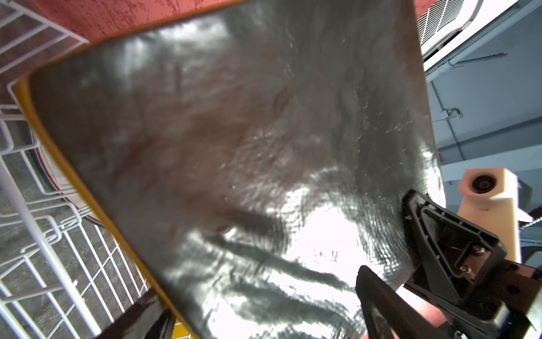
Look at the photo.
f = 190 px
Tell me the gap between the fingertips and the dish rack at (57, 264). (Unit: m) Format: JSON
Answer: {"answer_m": 0.158}
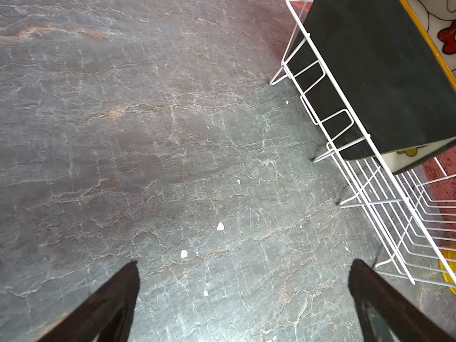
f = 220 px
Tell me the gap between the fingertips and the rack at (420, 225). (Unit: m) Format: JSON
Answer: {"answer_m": 0.276}
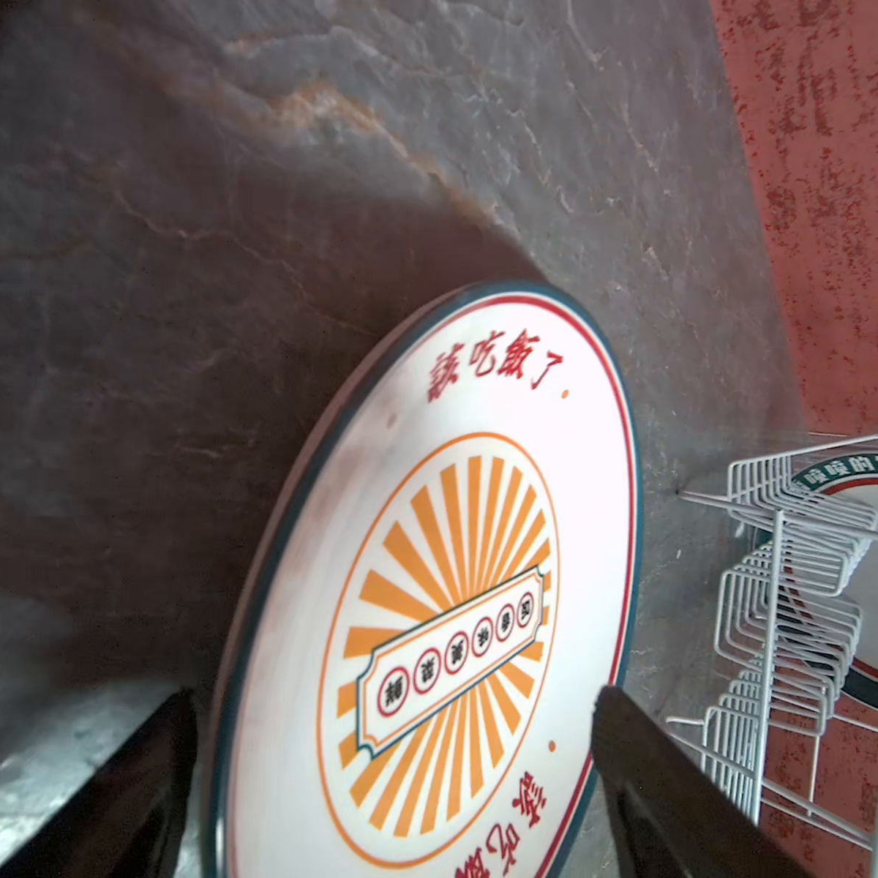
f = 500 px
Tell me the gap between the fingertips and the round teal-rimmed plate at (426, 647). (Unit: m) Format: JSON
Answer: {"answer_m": 0.056}
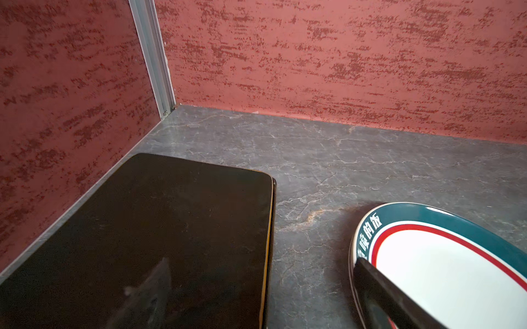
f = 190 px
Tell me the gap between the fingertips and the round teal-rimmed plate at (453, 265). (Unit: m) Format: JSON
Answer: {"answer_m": 0.252}
